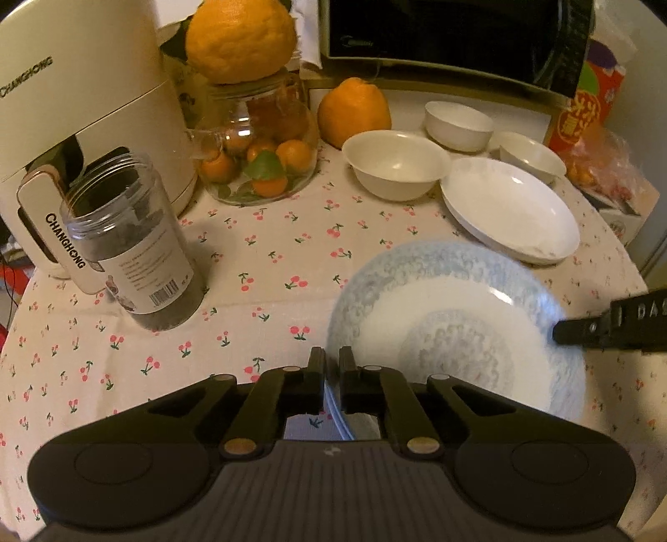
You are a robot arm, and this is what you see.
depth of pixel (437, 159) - 0.309m
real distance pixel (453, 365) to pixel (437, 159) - 0.230m
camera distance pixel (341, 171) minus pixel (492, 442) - 0.288m
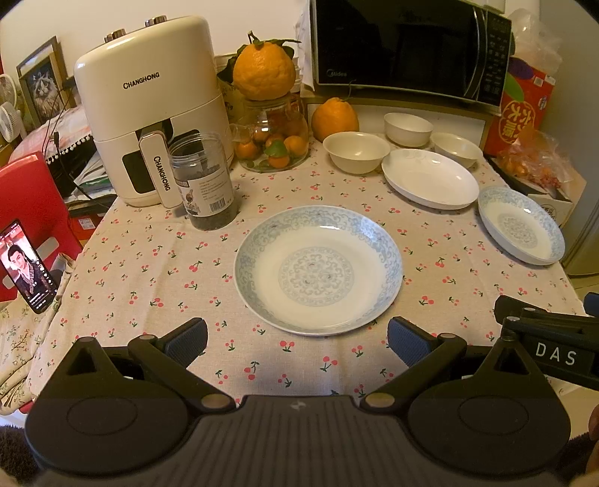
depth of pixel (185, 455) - 0.039m
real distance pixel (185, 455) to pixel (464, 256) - 0.373m
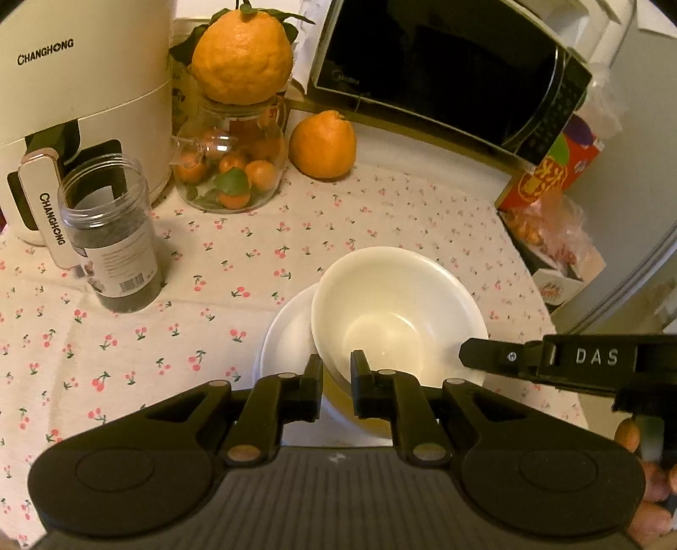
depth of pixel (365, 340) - 0.208m
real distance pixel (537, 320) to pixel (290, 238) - 0.362m
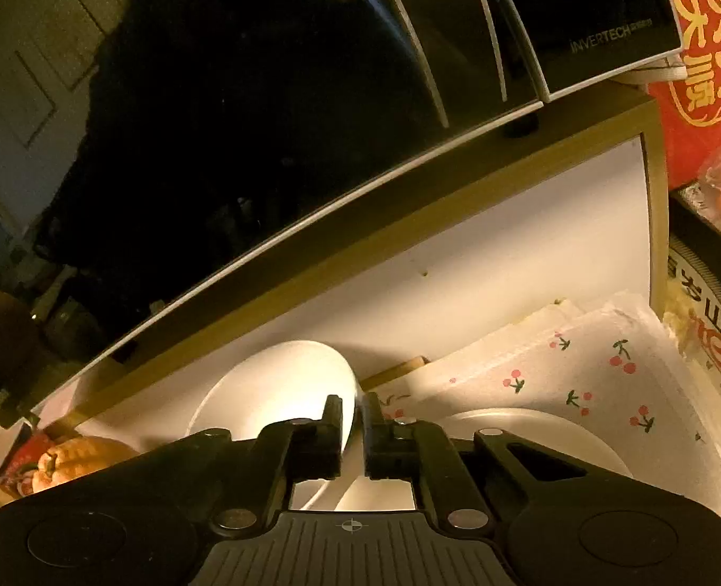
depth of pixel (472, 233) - 0.191m
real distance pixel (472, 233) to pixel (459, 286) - 0.032m
